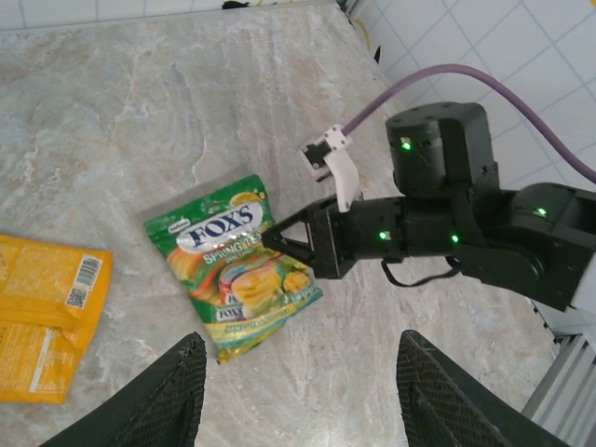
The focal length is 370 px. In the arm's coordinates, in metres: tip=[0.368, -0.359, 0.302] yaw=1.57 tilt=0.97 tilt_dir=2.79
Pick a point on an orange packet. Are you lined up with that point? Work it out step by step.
Orange packet: pixel (54, 284)
Where the gripper would land if it went straight down: (162, 373)
Offset right in the picture ≈ -0.100 m
Offset up in the picture ≈ 0.070 m
Picture right, in the arm's axes = (cos(yaw), sin(yaw)) = (cos(1.57), sin(1.57)) = (0.001, 1.000)
Picture up, in the arm's axes = (-sin(yaw), cos(yaw)) = (-1.000, 0.001)
Move = offset right * picture right + offset up * picture up = -0.100 * (0.001, 1.000) + 0.070 * (-1.000, 0.001) = (-0.070, -0.100) m
New position = tip + move = (0.368, -0.359) + (-0.070, -0.100) = (0.298, -0.459) m
Length of the move = sqrt((-0.070)^2 + (-0.100)^2) = 0.122 m
Lined up (within 0.02 m)? 0.122 >= 0.02, so no
